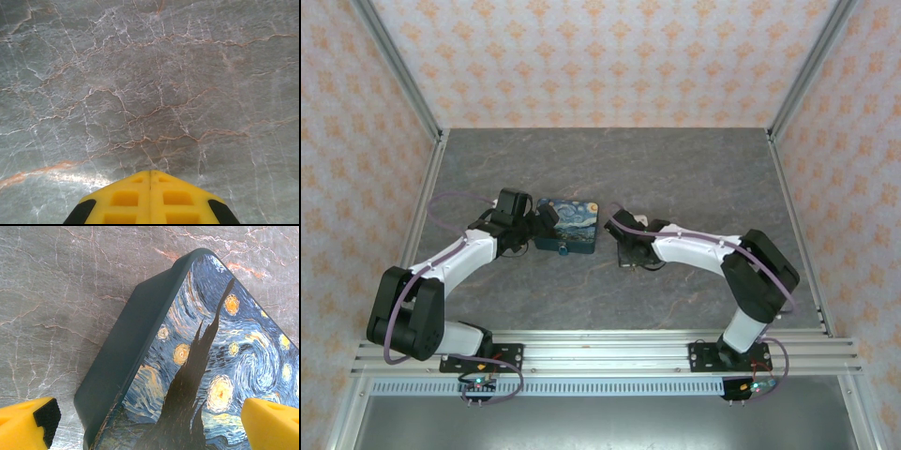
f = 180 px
What's the camera's distance to point (82, 379), in centimeters? Leave out the unit. 14
Check whether the distance from the camera to point (36, 254) exceeds 6 cm. Write 1 for yes and 0 for no. 1
If I'm looking through this camera, how far away is the starry night box at (201, 366), in centimeters? Leave out the unit. 10
Can you measure the starry night box at (201, 366) to point (132, 336), in centimeters? Leave out the unit. 4
What is the true 3D distance from point (180, 362) to point (124, 299), in centimeters? Leave out the unit. 9
